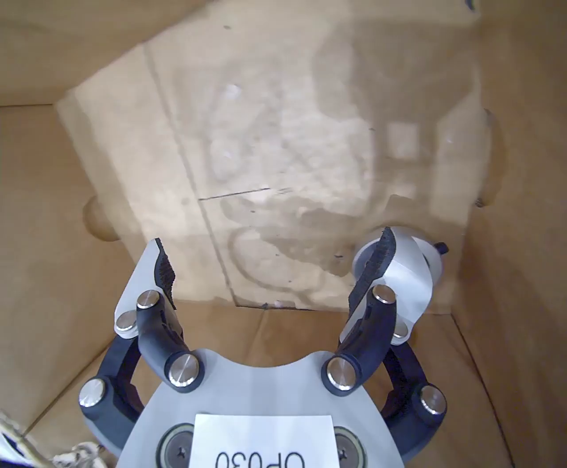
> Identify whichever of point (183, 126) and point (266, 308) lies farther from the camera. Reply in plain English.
Between point (183, 126) and point (266, 308), the object deeper in the scene is point (266, 308).
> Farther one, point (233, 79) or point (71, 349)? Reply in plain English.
In terms of distance to the camera, between point (233, 79) and point (71, 349) the larger belongs to point (71, 349).
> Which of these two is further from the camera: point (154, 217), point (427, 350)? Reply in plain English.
Of point (154, 217) and point (427, 350), the more remote from the camera is point (154, 217).
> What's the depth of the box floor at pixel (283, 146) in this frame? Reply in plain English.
From the lens, the box floor at pixel (283, 146) is about 0.133 m away.
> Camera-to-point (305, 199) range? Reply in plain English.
In this image, the depth of point (305, 199) is roughly 0.144 m.
